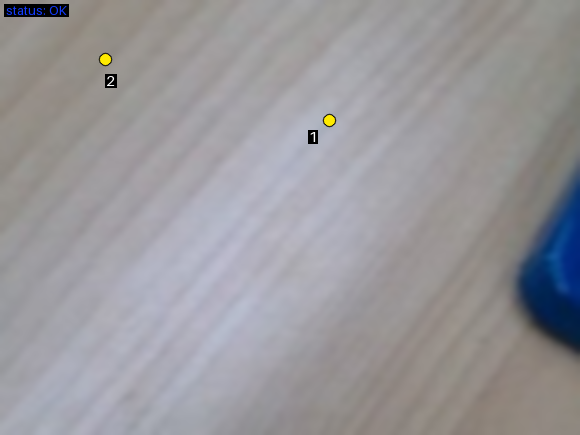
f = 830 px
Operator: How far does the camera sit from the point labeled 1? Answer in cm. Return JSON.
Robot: {"result_cm": 17.5}
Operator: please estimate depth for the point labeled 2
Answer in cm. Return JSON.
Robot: {"result_cm": 17.7}
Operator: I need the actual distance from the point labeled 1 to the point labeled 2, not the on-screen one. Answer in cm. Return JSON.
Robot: {"result_cm": 4.9}
